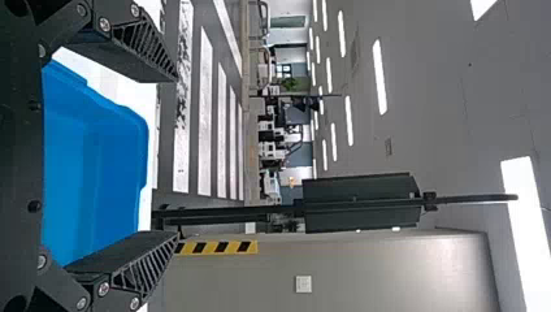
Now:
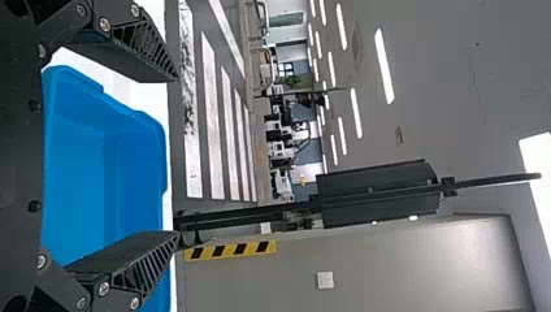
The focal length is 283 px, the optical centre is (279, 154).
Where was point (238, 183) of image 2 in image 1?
[226, 181]
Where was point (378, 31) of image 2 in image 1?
[377, 43]
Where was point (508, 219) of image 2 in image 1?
[485, 236]
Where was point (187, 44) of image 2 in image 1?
[186, 38]
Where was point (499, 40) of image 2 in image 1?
[490, 63]
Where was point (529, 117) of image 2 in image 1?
[512, 140]
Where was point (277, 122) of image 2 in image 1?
[270, 123]
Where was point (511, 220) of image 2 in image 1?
[487, 238]
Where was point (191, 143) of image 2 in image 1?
[181, 137]
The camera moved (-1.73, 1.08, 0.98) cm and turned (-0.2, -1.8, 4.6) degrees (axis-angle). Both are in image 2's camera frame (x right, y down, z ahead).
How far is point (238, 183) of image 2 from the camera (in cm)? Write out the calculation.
Match in image 1: (226, 181)
Lens distortion: small
With the camera's turn undone = (226, 181) rotated by (0.2, 1.8, -4.6) degrees = (237, 184)
Disparity in x = 237 - 238 = -1 px, too small to triangulate
Depth by eye: about 480.0 cm
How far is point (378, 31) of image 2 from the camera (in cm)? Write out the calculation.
Match in image 1: (377, 43)
Lens distortion: small
With the camera's turn undone = (377, 43) rotated by (0.2, 1.8, -4.6) degrees = (378, 33)
Disparity in y = 33 - 31 = 2 px, too small to triangulate
Depth by eye: about 462.4 cm
